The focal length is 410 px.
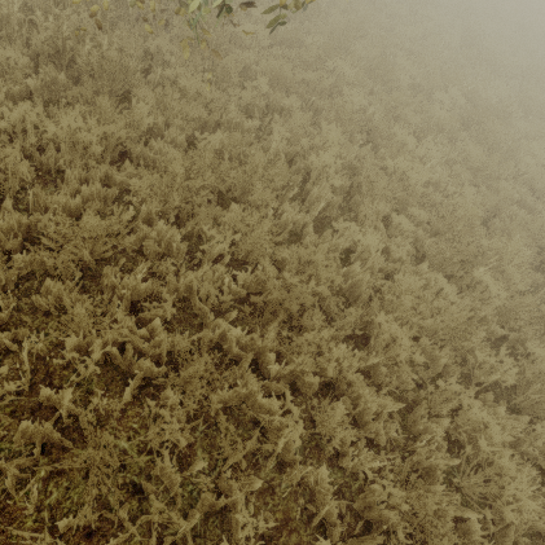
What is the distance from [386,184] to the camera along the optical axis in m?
6.24

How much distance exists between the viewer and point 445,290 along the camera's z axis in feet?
17.2

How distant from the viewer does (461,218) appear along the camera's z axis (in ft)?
19.6

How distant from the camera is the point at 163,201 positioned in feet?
14.9

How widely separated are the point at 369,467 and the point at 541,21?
921 inches

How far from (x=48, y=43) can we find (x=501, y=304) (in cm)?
650

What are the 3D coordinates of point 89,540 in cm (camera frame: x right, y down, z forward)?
(-123, 177, 289)

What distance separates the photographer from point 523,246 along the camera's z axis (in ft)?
21.2

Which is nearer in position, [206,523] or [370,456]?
[206,523]

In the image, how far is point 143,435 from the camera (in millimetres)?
3362

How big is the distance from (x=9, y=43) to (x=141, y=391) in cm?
520

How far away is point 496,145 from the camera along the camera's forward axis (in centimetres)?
841

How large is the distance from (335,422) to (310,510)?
69 centimetres

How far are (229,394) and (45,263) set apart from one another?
2.05 metres

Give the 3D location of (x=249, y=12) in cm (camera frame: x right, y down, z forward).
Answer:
(-54, -592, 880)

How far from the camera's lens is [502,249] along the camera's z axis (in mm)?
5872

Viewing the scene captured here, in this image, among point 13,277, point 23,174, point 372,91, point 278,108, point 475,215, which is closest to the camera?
point 13,277

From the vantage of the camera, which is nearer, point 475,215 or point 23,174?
point 23,174

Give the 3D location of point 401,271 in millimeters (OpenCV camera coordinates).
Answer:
(1584, -50, 5296)

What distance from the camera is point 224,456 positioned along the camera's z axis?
134 inches

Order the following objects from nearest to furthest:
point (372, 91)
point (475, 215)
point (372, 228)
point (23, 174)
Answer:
point (23, 174)
point (372, 228)
point (475, 215)
point (372, 91)

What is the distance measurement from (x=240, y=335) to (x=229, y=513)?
1.36m

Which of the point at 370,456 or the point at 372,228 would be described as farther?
the point at 372,228
